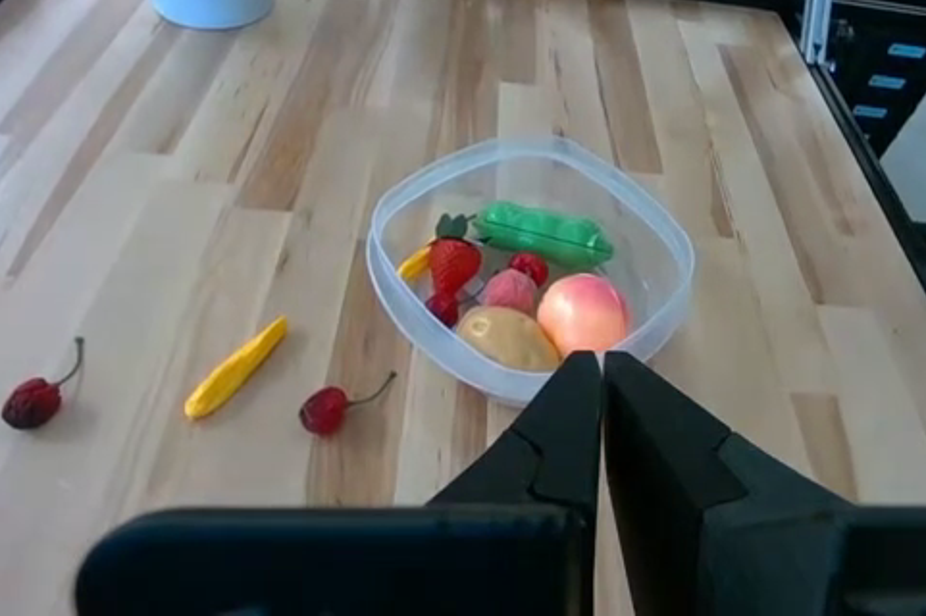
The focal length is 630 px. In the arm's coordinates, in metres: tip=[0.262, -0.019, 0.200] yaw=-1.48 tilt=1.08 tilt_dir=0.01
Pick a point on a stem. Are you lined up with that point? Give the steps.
Stem: pixel (79, 343)
Going straight down, the gripper lands: below the picture
Gap right in the picture: about -0.234 m
Gap up in the picture: about 0.133 m
Picture right, in the arm's axes = (cos(yaw), sin(yaw)) = (cos(-1.48), sin(-1.48)) = (0.091, -0.996)
Picture up, in the arm's axes = (-sin(yaw), cos(yaw)) = (0.996, 0.091)
Move = gap right * picture right + gap up * picture up = -0.234 * (0.091, -0.996) + 0.133 * (0.996, 0.091) = (0.111, 0.245) m
New position = tip + move = (0.262, -0.019) + (0.111, 0.245) = (0.373, 0.226) m
Length of the move = sqrt(0.111^2 + 0.245^2) = 0.269 m
Lined up (within 0.02 m)? 0.269 >= 0.02, so no
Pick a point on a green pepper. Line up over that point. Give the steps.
Green pepper: pixel (516, 228)
Going straight down, the gripper lands: below the picture
Gap right in the picture: about -0.007 m
Gap up in the picture: about 0.222 m
Picture right, in the arm's axes = (cos(yaw), sin(yaw)) = (cos(-1.48), sin(-1.48)) = (0.091, -0.996)
Picture up, in the arm's axes = (-sin(yaw), cos(yaw)) = (0.996, 0.091)
Move = gap right * picture right + gap up * picture up = -0.007 * (0.091, -0.996) + 0.222 * (0.996, 0.091) = (0.220, 0.027) m
New position = tip + move = (0.262, -0.019) + (0.220, 0.027) = (0.482, 0.008) m
Length of the move = sqrt(0.220^2 + 0.027^2) = 0.222 m
Lined up before the move (within 0.02 m)? 0.222 >= 0.02, so no
